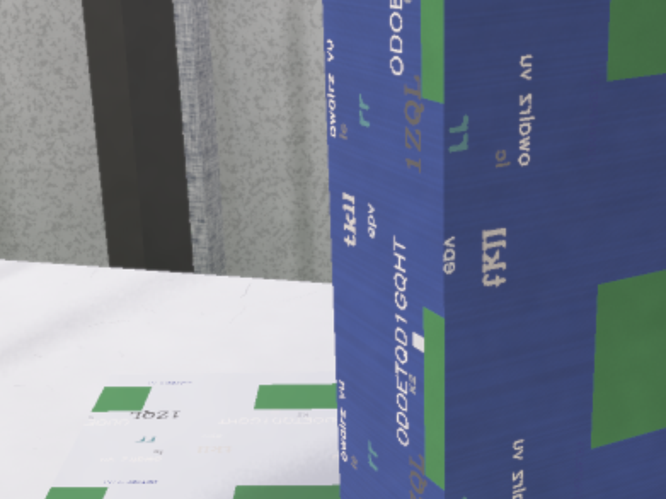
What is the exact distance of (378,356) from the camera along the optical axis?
1.119 ft

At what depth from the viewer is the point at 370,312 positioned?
341 mm

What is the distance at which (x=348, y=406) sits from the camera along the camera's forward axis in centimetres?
36.6

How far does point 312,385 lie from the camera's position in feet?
2.014

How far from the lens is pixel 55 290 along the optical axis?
0.810 m

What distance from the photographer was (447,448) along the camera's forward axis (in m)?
0.315

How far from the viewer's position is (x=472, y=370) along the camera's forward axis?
1.023ft

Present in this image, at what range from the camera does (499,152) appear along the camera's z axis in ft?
0.976

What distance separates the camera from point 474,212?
0.299m
